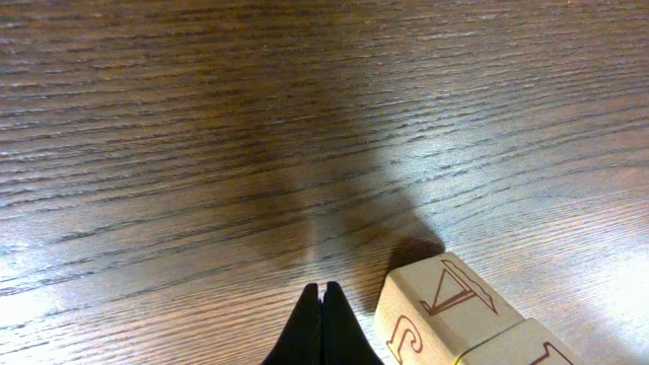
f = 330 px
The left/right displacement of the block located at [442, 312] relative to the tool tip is thirty-five millimetres to the right.
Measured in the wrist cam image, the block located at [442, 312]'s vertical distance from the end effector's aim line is four millimetres down.
